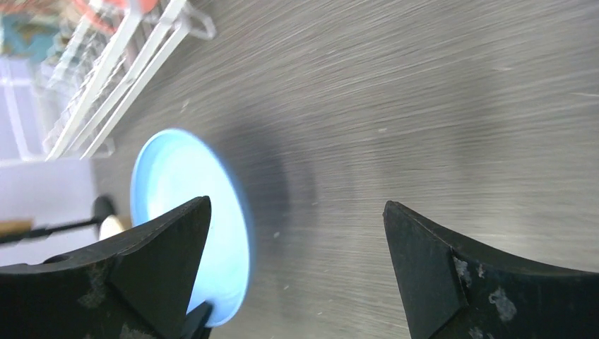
the point at (165, 47) vs the point at (491, 65) nearer = the point at (491, 65)
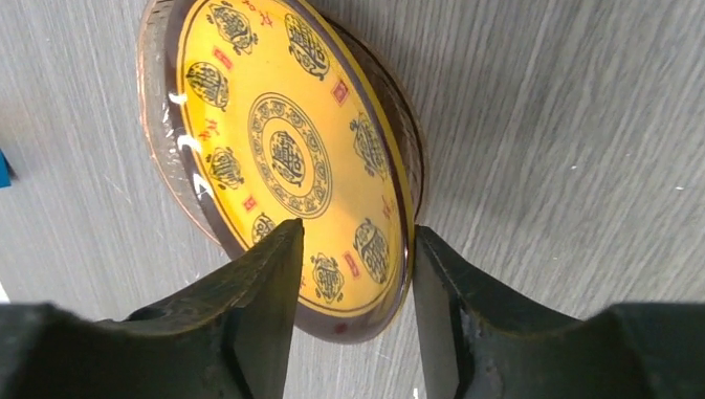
the point at (534, 326) vs the point at (618, 189) nearer = the point at (534, 326)
